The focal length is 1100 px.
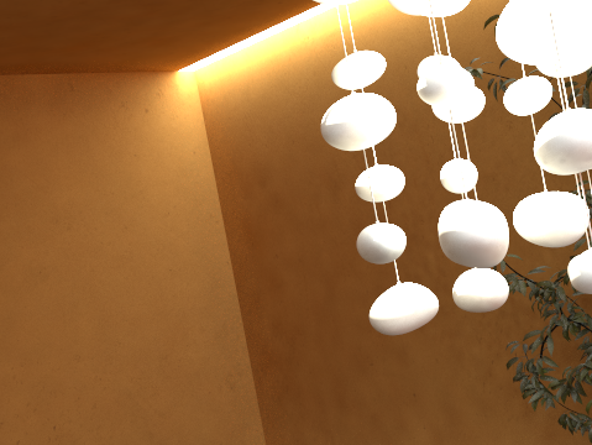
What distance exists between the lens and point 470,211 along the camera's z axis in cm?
144

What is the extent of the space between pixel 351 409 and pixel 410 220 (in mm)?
1271

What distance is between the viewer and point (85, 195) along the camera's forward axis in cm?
657

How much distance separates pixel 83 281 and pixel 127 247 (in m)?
0.36

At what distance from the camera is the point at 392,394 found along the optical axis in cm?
608

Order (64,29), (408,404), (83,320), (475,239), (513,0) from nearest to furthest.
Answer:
(475,239), (513,0), (64,29), (408,404), (83,320)

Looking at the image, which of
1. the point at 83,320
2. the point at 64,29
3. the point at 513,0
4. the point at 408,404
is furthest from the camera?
the point at 83,320

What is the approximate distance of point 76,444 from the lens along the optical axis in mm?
6283

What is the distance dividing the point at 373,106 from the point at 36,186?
5048mm

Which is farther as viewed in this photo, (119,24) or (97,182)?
(97,182)

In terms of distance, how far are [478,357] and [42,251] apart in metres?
2.55

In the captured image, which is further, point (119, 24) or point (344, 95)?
point (344, 95)

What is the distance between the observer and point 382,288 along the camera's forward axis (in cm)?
605

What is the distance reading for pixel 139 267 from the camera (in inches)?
264

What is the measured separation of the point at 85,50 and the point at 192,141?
1164mm

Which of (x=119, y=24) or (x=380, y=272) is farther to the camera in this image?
(x=380, y=272)

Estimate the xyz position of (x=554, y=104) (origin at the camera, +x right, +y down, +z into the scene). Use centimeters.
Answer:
(119, -55, 501)

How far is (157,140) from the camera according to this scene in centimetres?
693

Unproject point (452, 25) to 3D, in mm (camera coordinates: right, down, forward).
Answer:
(779, -975, 5433)

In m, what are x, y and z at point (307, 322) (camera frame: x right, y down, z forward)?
(0.07, 0.60, 6.60)

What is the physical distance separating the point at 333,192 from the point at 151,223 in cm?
123

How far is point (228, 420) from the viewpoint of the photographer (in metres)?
6.93

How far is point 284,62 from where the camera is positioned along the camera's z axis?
647cm
